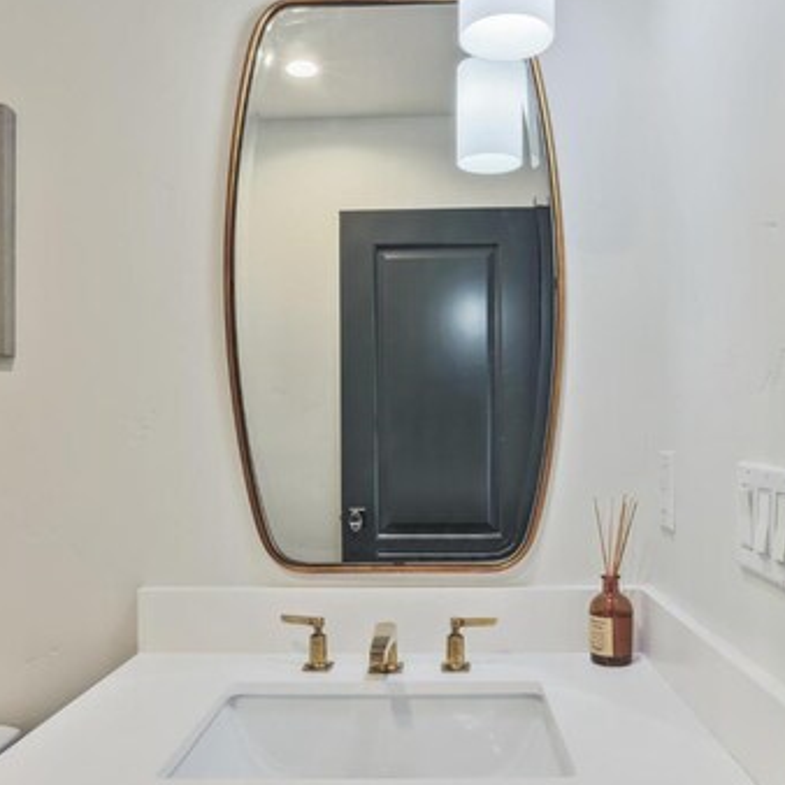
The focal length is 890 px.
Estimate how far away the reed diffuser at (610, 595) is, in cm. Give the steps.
Edges: (614, 503), (611, 666)
Real span ~ 23.8 cm
Span in the image = sqrt((614 - 611)**2 + (666 - 503)**2) = 163 px
Depth = focal length * real span / span in the image = 890 * 23.8 / 163 = 130.0 cm
